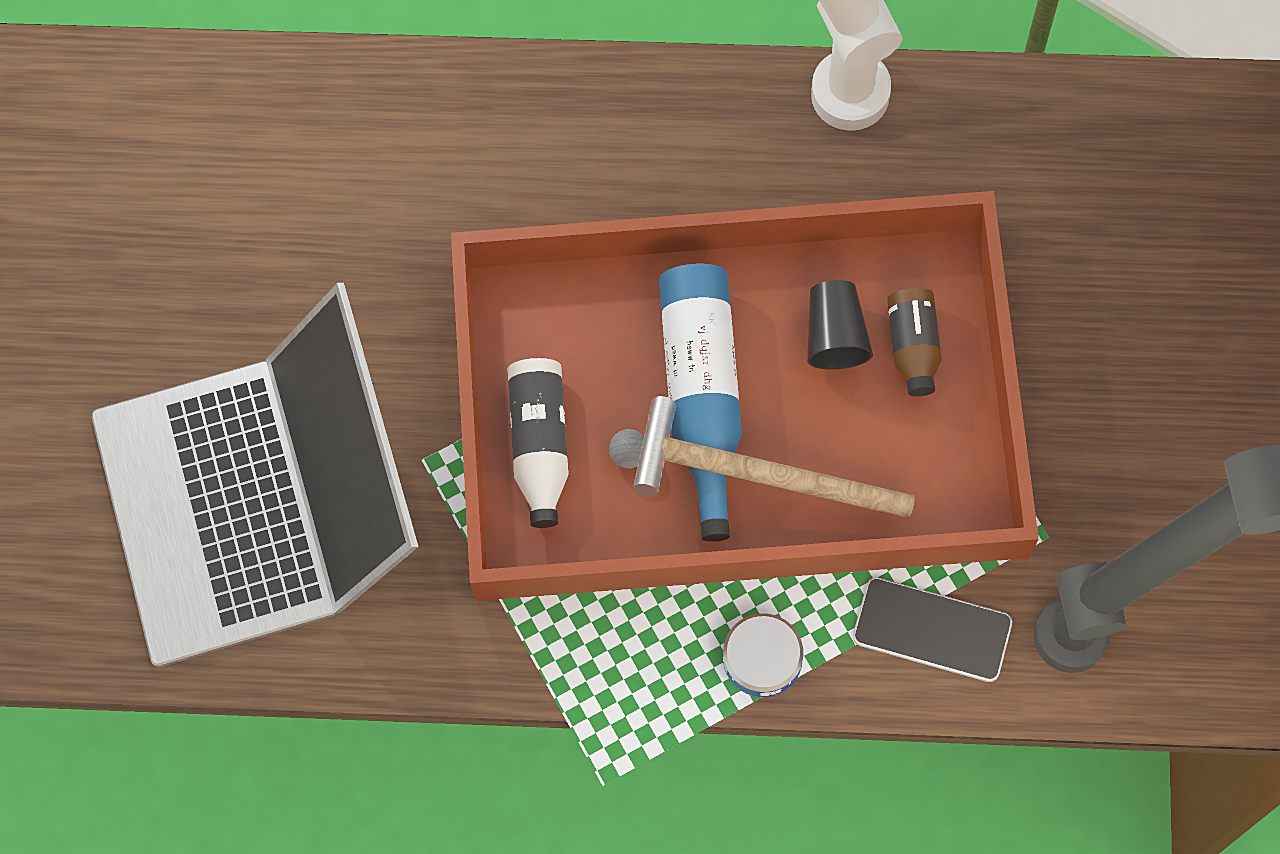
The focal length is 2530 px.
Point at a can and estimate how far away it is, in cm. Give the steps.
Position in the image: (763, 655)
Edges: (763, 614), (763, 696)
Size in the image = 696 - 614 = 82 px
Real size ≈ 8.7 cm
Distance = focal length × real size / size in the image = 2530 × 8.7 / 82 = 268.4 cm
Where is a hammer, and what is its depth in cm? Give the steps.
Position in the image: (749, 468)
Edges: (643, 444), (913, 501)
Size in the image = √((913 - 643)² + (501 - 444)²) = 276 px
Real size ≈ 29.5 cm
Distance = focal length × real size / size in the image = 2530 × 29.5 / 276 = 270.4 cm
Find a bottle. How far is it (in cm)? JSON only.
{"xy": [702, 376], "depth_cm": 271.8}
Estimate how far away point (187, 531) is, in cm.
274.6
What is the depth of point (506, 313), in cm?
282.8
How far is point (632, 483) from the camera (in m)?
2.761
